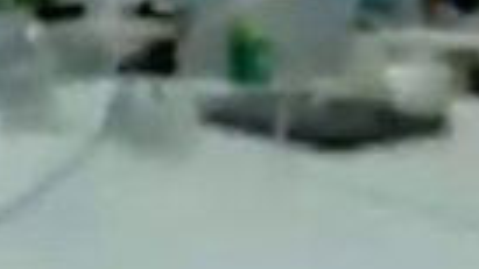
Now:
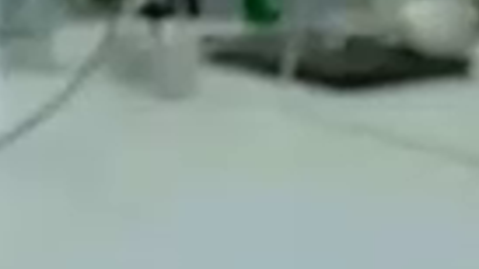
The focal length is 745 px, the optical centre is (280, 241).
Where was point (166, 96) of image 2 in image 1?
[166, 157]
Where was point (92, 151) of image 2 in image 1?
[104, 210]
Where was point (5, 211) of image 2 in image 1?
[33, 265]
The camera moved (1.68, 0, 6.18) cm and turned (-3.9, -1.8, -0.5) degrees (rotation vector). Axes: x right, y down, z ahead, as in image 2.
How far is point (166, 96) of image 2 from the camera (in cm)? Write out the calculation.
In image 1: (166, 157)
Lens distortion: small
With the camera's turn undone = (166, 157) rotated by (3.9, 1.8, 0.5) degrees = (190, 105)
Parallax in x = 190 - 166 = 24 px
Pixels from centre = 190 - 280 = -90 px
Depth = (focal length * move right - pixels from centre * move ahead) / parallax = (745 * 1.68 - (-90) * 6.18) / 24 = (1251.6 - (-556.2)) / 24 = 1807.8 / 24 = 75.3 cm
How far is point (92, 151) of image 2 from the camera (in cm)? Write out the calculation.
In image 1: (104, 210)
Lens distortion: too large to triangulate
Depth by eye ≈ 57.4 cm
